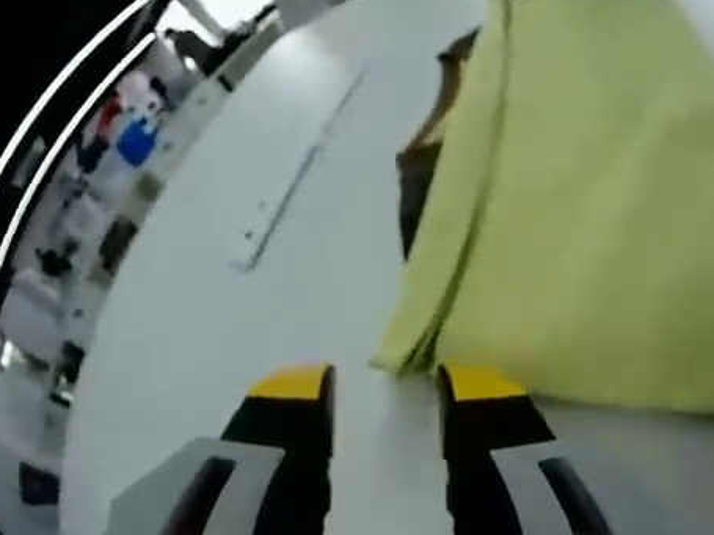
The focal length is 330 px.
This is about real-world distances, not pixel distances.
d(pixel (443, 181), pixel (178, 446)): 295 mm
pixel (468, 99) → pixel (542, 316) length: 157 mm
depth reading for pixel (178, 446): 229 mm
depth at pixel (666, 215): 97 mm
